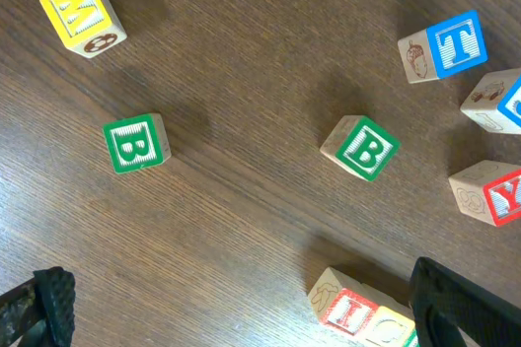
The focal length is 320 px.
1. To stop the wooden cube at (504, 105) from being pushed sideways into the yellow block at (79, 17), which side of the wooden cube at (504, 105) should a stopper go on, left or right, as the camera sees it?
left
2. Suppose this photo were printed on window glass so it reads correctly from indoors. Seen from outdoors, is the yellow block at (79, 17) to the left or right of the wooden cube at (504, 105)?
right
